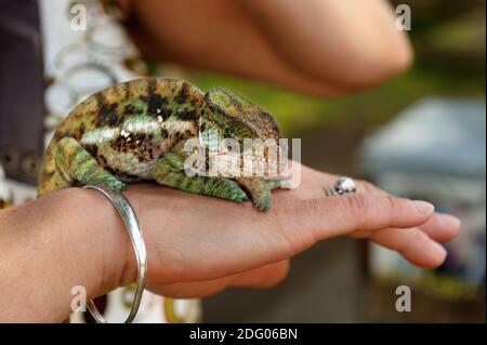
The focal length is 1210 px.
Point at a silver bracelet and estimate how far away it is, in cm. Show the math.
Pixel: (136, 248)
Edge pixels: (122, 194), (128, 322)
Size in pixels = √((128 − 122)² + (322 − 194)²) = 128 px
Real size ≈ 6.2 cm
Depth = focal length × real size ÷ size in pixels = 1210 × 6.2 ÷ 128 = 58.6 cm
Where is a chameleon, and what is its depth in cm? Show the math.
Pixel: (155, 138)
Edge pixels: (49, 143), (278, 136)
Size in pixels = √((278 − 49)² + (143 − 136)²) = 229 px
Real size ≈ 11.9 cm
Depth = focal length × real size ÷ size in pixels = 1210 × 11.9 ÷ 229 = 62.9 cm
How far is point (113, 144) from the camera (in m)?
0.626
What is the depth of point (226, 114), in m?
0.576
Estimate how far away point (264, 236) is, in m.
0.597
